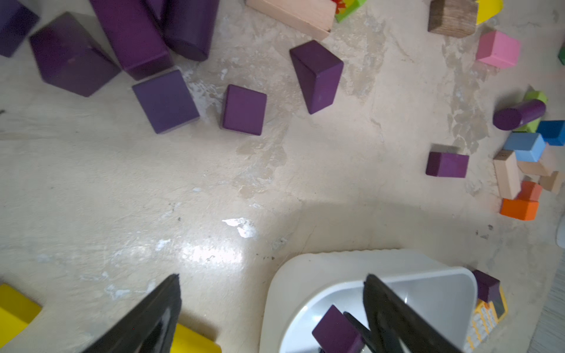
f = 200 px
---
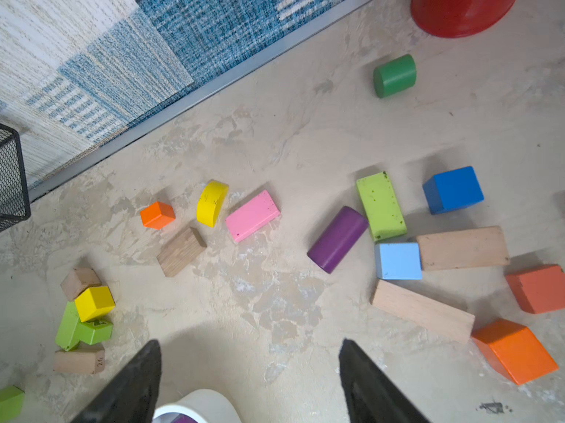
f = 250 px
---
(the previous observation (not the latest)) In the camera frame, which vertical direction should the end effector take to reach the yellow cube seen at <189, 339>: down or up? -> down
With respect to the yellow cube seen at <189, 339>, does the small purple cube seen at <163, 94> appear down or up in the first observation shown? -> up
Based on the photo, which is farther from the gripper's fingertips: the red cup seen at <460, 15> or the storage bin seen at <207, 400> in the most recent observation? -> the red cup
